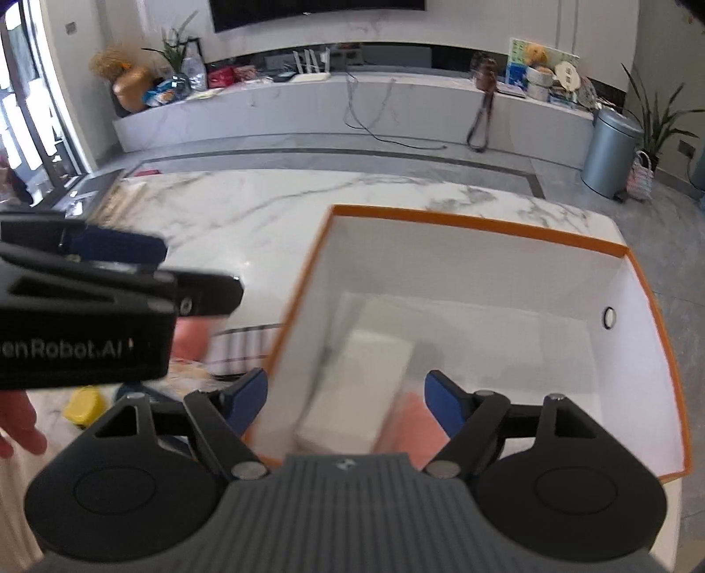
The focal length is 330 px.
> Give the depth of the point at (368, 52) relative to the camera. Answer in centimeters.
The camera is 141.0 cm from the point at (368, 52).
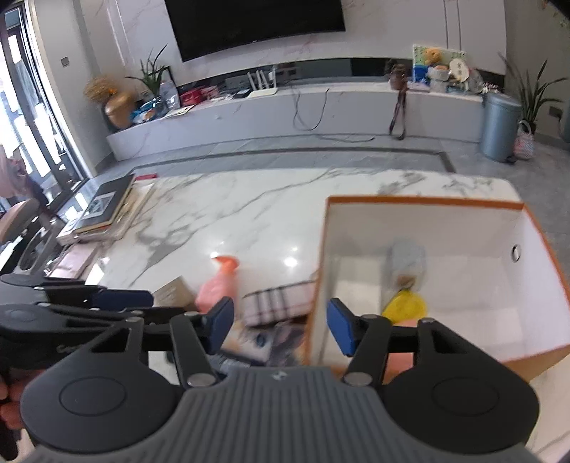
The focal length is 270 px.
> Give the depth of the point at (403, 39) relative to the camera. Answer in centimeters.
The camera is 119.9 cm from the point at (403, 39).
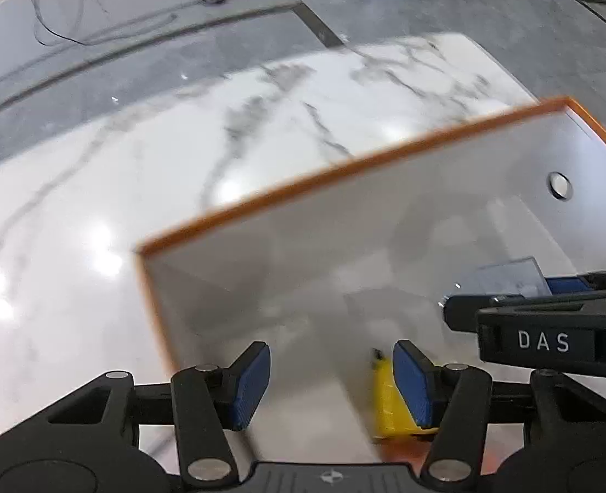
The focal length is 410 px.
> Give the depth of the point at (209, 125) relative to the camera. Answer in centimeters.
The camera is 36.6 cm from the point at (209, 125).
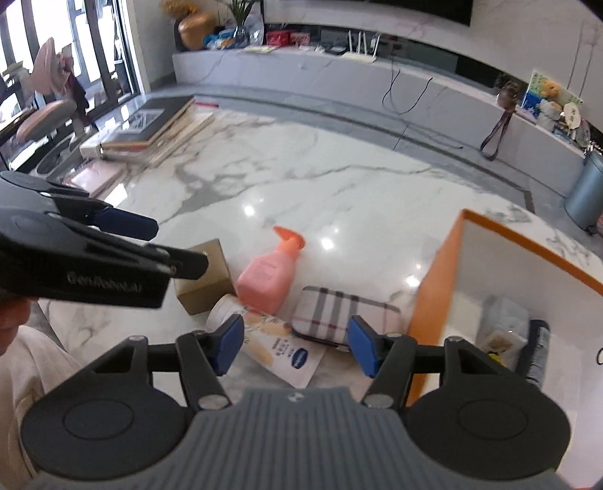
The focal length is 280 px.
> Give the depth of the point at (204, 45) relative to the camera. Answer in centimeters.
The camera is 169.0 cm from the point at (204, 45).
